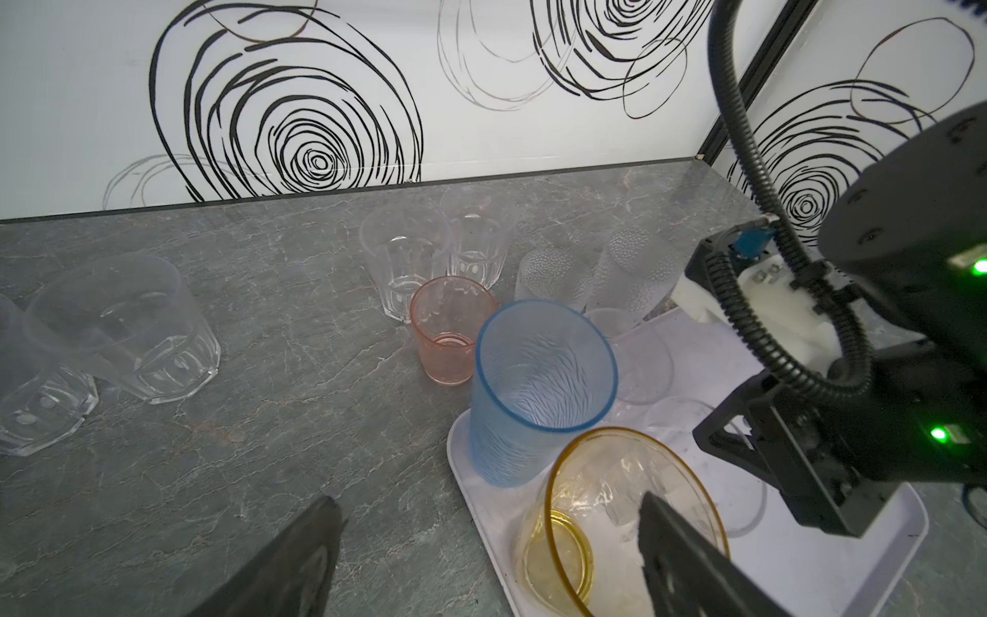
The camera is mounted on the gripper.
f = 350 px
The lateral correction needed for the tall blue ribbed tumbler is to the right.
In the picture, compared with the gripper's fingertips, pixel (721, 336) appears higher.
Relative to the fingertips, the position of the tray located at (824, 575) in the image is lower.
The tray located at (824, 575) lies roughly 14 inches from the fingertips.
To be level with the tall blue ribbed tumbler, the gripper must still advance 5 inches.
